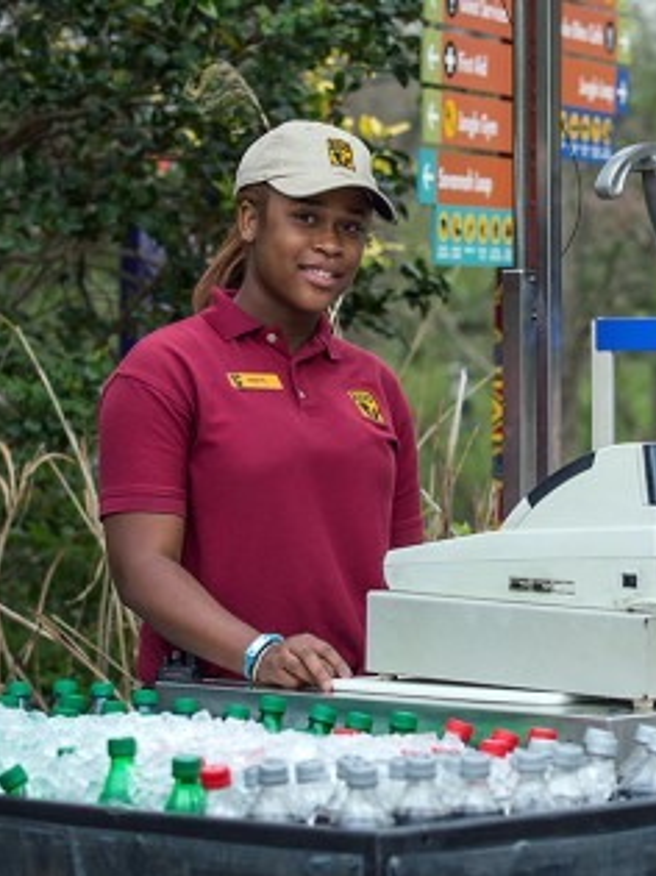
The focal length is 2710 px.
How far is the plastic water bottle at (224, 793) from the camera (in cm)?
299.2
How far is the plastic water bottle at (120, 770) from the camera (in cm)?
308.6
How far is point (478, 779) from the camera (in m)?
2.950
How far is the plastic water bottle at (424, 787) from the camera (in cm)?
290.2
